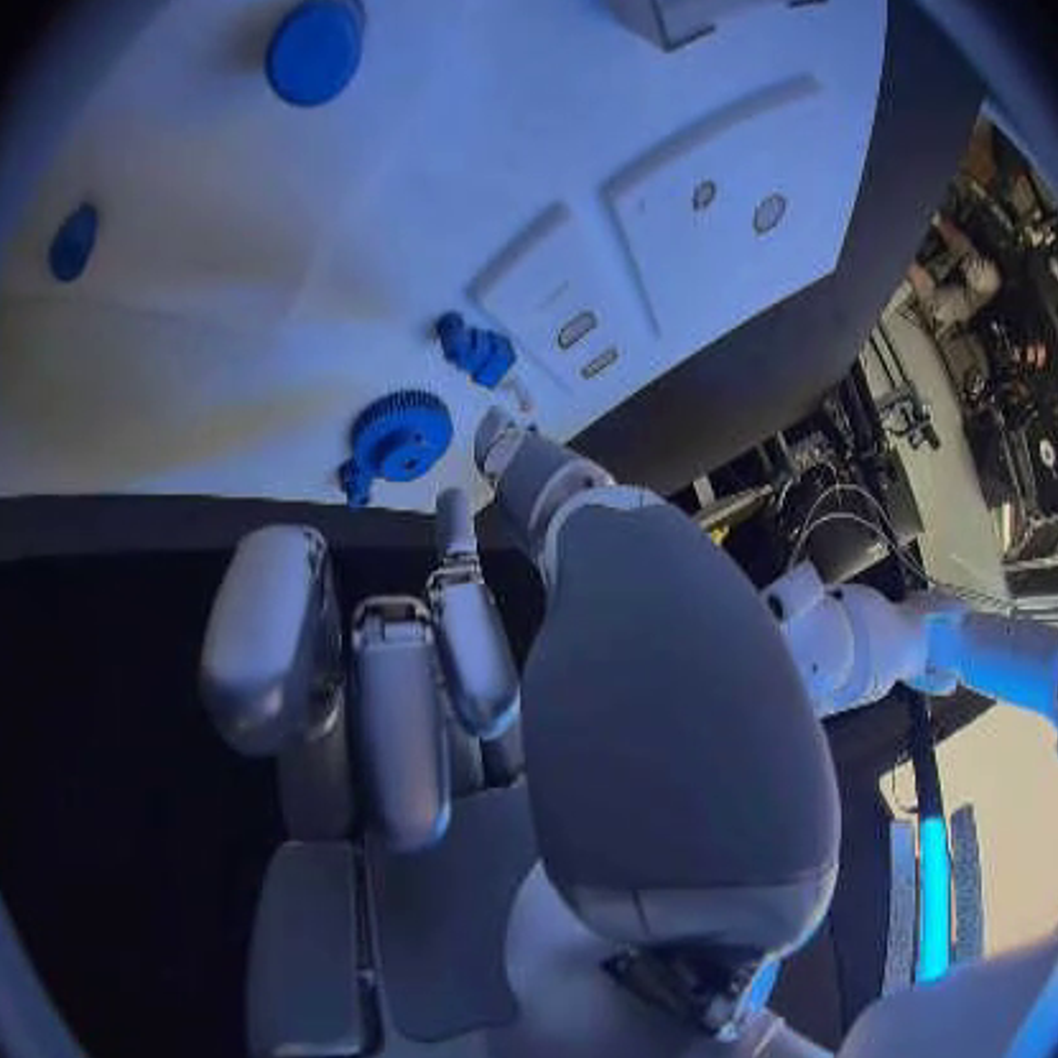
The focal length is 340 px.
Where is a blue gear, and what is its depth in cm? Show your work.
Location: (401, 437)
Endpoints: (372, 406), (411, 480)
Size in the image = sqrt((411 - 372)^2 + (480 - 406)^2) = 84 px
True size: about 4.5 cm
Depth = focal length * true size / size in the image = 340 * 4.5 / 84 = 18.2 cm
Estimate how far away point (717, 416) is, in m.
0.372
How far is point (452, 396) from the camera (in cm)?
18.7
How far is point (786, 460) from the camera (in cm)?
109.4
